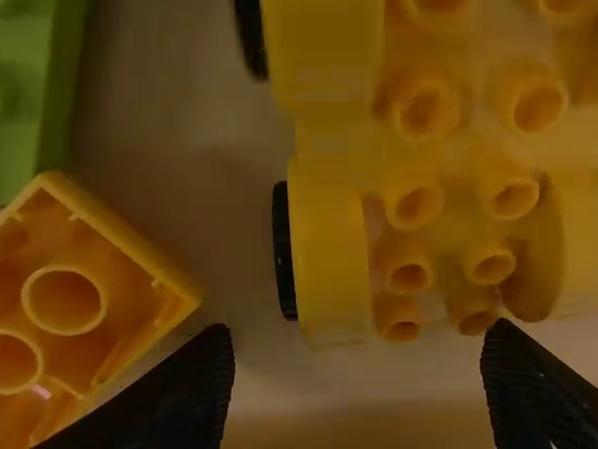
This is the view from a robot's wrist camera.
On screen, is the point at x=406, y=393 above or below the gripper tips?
Below.

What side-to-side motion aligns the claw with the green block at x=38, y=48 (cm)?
Left by 5.1 cm.

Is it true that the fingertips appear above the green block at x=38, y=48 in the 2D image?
No.

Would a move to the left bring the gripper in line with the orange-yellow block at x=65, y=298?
Yes.

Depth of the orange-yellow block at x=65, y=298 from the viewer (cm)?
7.2 cm.

